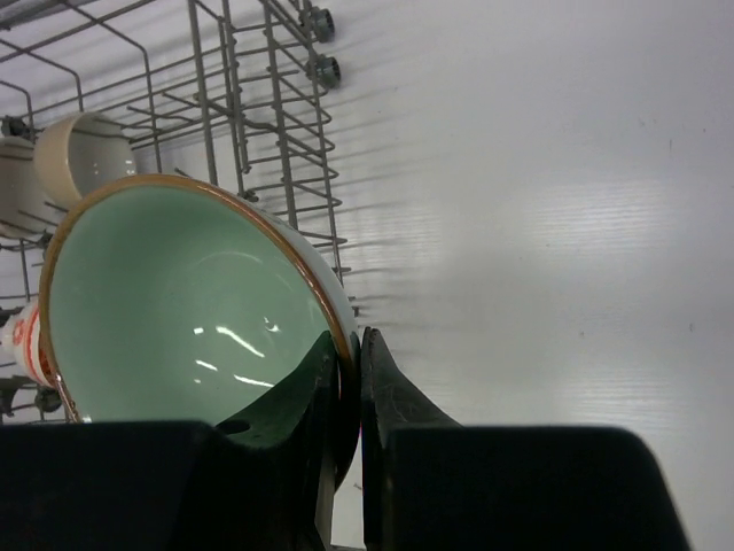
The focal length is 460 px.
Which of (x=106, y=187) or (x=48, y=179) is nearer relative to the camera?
(x=106, y=187)

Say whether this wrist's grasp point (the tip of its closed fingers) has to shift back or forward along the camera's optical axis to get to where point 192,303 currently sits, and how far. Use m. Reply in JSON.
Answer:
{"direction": "forward", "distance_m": 0.030}

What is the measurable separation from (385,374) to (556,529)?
0.072 meters

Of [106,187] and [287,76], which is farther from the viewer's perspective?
[287,76]

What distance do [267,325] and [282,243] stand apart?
0.061m

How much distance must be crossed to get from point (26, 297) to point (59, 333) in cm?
56.4

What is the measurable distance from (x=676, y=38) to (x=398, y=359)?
398mm

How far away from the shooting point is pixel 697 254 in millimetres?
403

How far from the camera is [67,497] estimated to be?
0.101ft

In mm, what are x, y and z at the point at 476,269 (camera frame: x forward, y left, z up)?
(460, -109, 10)

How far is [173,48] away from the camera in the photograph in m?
0.539

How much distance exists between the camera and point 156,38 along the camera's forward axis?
546 mm

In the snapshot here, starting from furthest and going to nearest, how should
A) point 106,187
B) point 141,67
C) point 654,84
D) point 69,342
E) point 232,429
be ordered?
point 141,67
point 654,84
point 69,342
point 106,187
point 232,429

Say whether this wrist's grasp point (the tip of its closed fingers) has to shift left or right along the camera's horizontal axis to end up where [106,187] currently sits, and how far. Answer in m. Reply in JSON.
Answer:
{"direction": "left", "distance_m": 0.075}

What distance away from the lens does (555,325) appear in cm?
44.1

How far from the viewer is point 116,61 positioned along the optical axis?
1.852 ft

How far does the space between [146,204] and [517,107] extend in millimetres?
396

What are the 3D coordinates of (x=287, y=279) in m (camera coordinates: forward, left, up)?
(0.165, 0.030, 0.000)

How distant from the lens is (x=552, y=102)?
0.433 metres

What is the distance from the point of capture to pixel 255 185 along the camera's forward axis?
0.509 m

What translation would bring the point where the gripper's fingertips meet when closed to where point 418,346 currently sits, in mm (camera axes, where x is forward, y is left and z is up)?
(332, -57, -52)

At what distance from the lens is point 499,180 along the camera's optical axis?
0.451 metres

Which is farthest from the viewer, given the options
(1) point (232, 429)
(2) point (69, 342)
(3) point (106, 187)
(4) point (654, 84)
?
(4) point (654, 84)

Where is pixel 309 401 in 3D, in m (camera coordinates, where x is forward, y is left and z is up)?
(0.086, 0.011, -0.023)

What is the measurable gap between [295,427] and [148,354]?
133 mm

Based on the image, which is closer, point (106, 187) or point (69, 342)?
point (106, 187)

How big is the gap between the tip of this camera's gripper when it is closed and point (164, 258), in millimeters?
78
